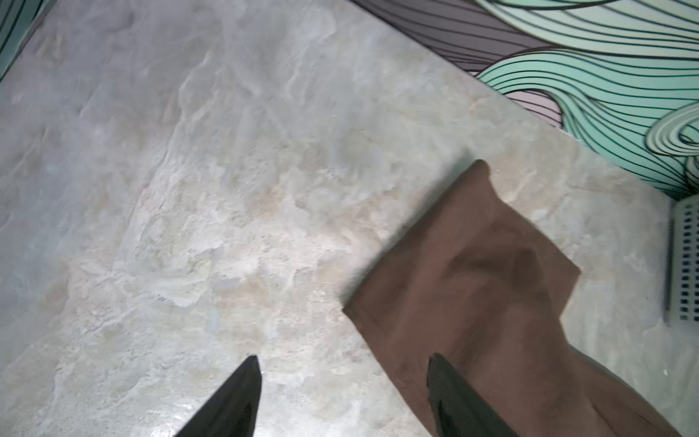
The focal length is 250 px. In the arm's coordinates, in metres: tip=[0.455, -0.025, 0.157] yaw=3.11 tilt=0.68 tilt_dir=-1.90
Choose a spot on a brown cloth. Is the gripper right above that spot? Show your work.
Brown cloth: pixel (464, 295)
Going straight down, the gripper lands at: (307, 310)
Offset right in the picture ≈ 0.160 m
Offset up in the picture ≈ 0.011 m
Picture right, in the arm's axes = (cos(yaw), sin(yaw)) = (cos(3.11), sin(3.11)) = (-1.000, 0.032)
Picture up, in the arm's axes = (-sin(yaw), cos(yaw)) = (-0.032, -1.000)
Move = offset right * picture right + offset up * picture up = 0.160 * (-1.000, 0.032) + 0.011 * (-0.032, -1.000) = (-0.160, -0.006) m
Goal = tip + move = (0.455, -0.025) + (-0.160, -0.006) = (0.295, -0.031) m
Length of the move = sqrt((-0.160)^2 + (-0.006)^2) = 0.160 m
Lined up (within 0.02 m)? 0.160 >= 0.02, so no
